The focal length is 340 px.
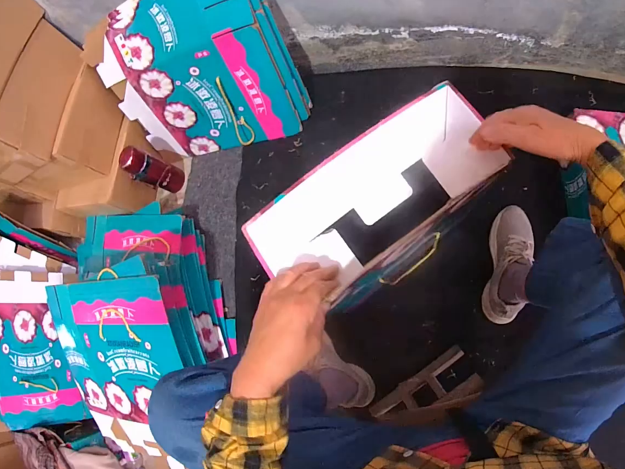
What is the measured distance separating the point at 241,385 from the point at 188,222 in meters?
0.633

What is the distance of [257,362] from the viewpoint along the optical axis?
306 millimetres

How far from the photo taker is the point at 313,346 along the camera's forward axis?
32.1 cm

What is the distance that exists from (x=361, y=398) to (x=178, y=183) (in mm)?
743

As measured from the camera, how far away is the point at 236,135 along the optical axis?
0.847m

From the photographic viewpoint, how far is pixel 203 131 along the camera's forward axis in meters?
0.845

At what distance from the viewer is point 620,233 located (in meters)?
0.198

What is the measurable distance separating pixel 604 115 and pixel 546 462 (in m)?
0.718

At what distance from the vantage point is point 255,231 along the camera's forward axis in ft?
1.404

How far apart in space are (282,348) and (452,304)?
0.510 metres

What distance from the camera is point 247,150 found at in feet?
2.884

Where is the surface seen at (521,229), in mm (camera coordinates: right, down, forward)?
(432, -14, 604)

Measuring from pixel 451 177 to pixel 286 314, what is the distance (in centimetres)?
24.7

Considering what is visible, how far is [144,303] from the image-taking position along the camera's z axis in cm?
60.9

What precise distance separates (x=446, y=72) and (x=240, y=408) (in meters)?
0.872

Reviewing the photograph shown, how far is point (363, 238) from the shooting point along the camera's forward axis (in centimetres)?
39.9

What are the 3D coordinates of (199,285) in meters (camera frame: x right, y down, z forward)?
(-0.290, 0.120, 0.810)

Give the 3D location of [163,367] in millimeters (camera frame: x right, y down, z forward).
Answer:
(-336, 267, 628)
